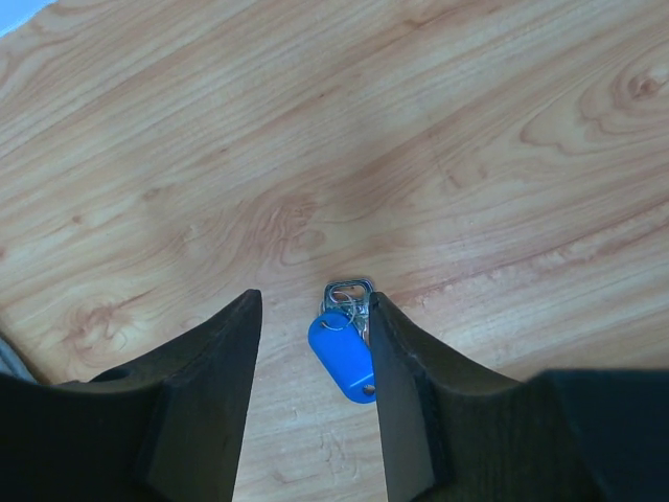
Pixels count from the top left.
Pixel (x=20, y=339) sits 221 mm from the camera.
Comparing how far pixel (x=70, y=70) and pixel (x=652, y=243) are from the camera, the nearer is pixel (x=652, y=243).
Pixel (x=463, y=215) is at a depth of 176 mm.
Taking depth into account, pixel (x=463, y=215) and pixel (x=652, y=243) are 77 mm apart.
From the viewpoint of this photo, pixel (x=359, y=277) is 187 mm away.
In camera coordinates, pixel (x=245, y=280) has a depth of 196 mm.
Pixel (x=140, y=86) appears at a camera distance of 190 mm.
